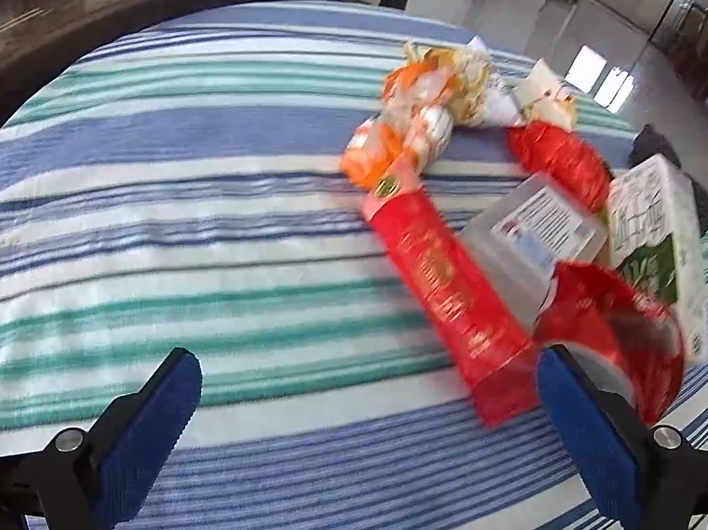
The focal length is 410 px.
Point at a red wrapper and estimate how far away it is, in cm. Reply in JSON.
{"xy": [487, 343], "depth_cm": 14.9}
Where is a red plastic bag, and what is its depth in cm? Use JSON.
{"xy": [596, 313], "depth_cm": 13.5}
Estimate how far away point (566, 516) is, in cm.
13.4
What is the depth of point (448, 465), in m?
0.14
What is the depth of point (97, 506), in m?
0.05
